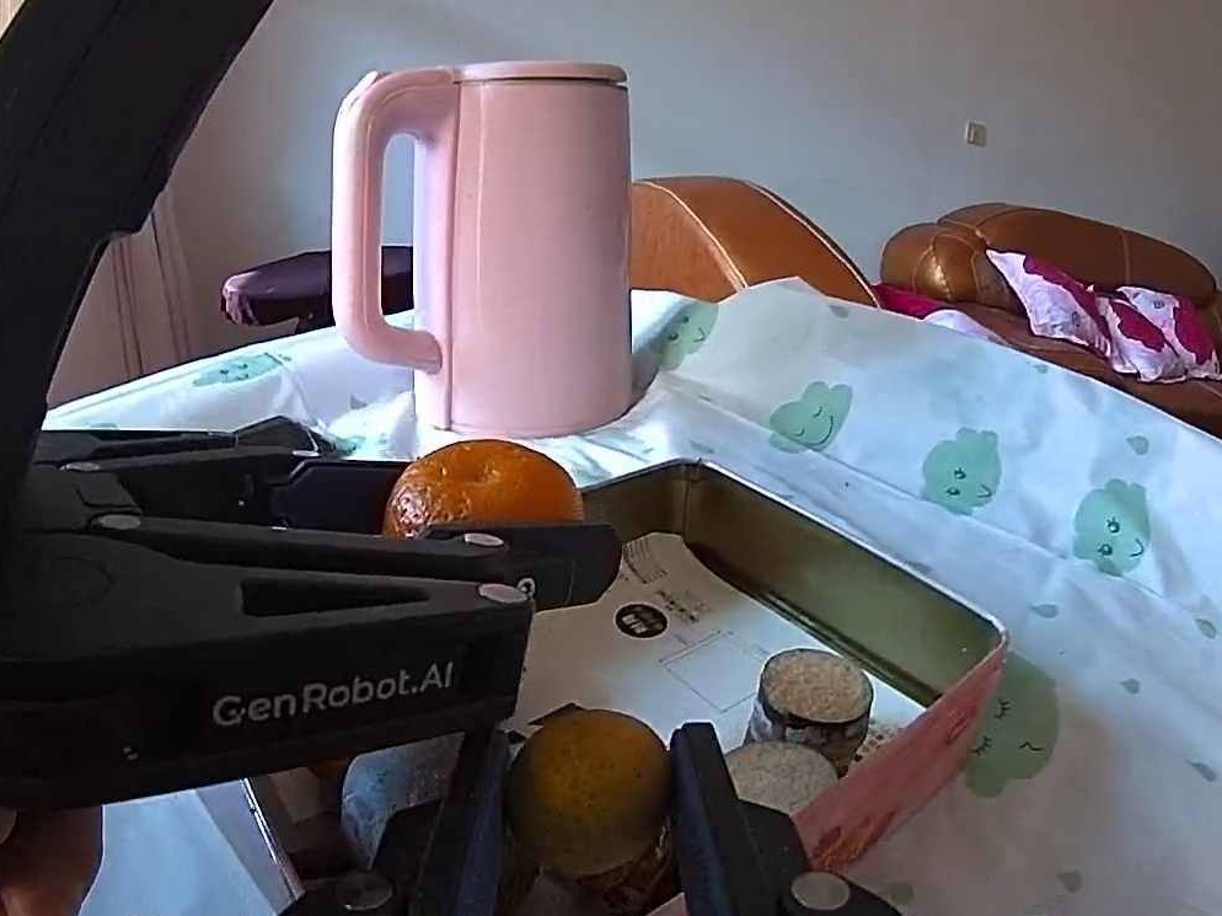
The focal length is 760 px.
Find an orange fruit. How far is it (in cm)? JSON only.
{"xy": [481, 478], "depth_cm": 16.7}
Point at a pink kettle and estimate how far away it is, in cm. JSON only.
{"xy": [514, 346], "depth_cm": 41.0}
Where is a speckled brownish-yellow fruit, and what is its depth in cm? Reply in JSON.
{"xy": [589, 778], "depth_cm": 10.9}
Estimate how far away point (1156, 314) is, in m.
2.178
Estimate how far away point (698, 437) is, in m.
0.404
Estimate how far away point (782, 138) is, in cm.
224.1
